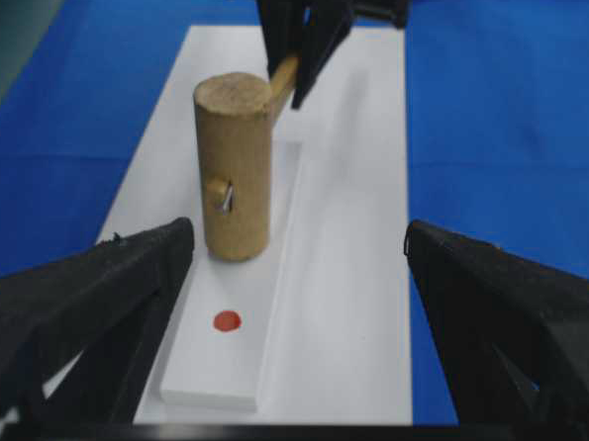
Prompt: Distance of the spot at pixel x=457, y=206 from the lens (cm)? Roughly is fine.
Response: About 47 cm from the camera.

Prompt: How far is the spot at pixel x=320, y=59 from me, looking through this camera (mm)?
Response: Roughly 359 mm from the viewpoint.

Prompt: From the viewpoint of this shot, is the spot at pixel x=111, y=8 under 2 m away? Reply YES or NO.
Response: YES

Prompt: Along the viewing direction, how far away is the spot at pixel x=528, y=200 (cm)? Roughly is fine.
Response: It's roughly 47 cm from the lens.

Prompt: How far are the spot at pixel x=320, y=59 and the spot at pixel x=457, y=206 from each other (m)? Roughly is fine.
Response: The distance is about 0.17 m.

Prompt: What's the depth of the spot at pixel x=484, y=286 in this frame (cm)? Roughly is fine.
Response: Maybe 11 cm.

